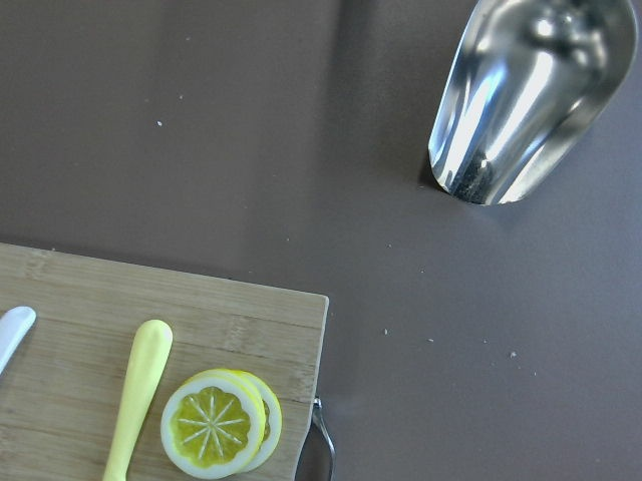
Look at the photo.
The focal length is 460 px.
Distance between the surface at (372, 299) and the surface at (73, 223) please
Measure in m.
~0.207 m.
Distance between the surface at (509, 462) and the surface at (347, 287) please
Measure in m.
~0.147 m.
Distance between the surface at (357, 174) and the surface at (266, 94) please
Measure in m.
~0.084 m.
I need to know if the surface at (73, 223) is closer than 0.7 m to the camera. Write 1 for yes and 0 for no.
1
The surface at (372, 299) is less than 0.2 m from camera, true? Write 1 for yes and 0 for no.
0
What's the z-distance of the surface at (58, 41) from the camera (m)?
~0.328 m.
From this vantage point, how far off is the surface at (347, 287) (m)?
~0.303 m.
Estimate depth: the surface at (357, 174). Measure in m.
~0.311 m.
